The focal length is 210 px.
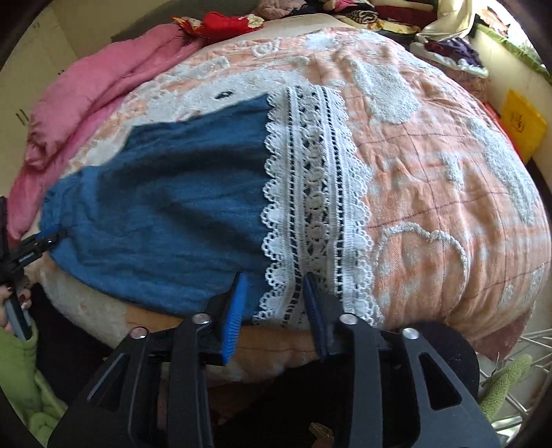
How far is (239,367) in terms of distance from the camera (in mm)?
138

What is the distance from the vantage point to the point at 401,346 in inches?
2.23

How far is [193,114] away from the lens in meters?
0.261

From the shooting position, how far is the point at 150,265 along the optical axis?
0.151m

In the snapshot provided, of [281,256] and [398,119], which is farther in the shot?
[398,119]

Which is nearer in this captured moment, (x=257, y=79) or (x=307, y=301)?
(x=307, y=301)

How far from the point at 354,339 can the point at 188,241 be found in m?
0.130

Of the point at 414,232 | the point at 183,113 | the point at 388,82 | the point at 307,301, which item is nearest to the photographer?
the point at 307,301

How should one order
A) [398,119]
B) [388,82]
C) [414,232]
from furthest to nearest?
[388,82] > [398,119] > [414,232]

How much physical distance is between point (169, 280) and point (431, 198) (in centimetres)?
20.8

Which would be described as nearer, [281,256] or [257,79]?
[281,256]

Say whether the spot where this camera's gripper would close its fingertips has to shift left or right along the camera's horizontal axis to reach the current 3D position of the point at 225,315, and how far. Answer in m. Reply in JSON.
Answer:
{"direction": "left", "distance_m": 0.021}

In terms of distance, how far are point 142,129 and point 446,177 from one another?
352mm

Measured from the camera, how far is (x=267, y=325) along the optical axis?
0.415 feet

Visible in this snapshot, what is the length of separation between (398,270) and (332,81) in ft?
0.760

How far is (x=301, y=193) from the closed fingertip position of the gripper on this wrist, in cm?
6.1

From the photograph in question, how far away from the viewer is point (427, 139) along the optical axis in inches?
5.84

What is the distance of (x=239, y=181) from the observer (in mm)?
156

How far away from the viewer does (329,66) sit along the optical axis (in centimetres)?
24.5

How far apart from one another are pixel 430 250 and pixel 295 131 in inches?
5.24

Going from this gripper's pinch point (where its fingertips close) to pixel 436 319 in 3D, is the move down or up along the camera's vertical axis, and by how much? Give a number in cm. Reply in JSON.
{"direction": "down", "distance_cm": 3.1}

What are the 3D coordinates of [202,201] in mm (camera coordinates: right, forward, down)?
(-56, 159, -20)

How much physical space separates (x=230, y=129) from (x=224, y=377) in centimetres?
21.8

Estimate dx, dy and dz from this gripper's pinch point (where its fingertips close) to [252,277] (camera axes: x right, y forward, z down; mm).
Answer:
(-14, 0, -4)

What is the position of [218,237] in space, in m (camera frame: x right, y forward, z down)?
(-0.039, 0.143, 0.008)

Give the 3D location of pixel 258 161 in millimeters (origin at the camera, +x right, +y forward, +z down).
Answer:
(-12, 153, -48)

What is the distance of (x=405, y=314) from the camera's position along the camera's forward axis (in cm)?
11.3
